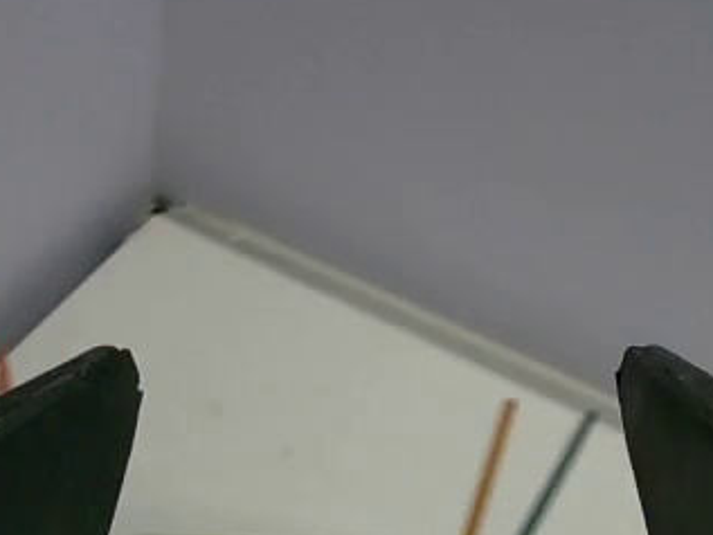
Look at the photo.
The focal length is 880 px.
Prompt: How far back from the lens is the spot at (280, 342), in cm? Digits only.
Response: 60.6

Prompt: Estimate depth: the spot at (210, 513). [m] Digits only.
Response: 0.505

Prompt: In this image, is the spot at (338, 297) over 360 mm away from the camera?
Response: Yes.

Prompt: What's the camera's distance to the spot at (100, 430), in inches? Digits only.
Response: 5.3

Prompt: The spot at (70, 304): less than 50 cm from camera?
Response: No.

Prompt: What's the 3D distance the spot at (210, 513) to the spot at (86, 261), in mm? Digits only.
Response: 235

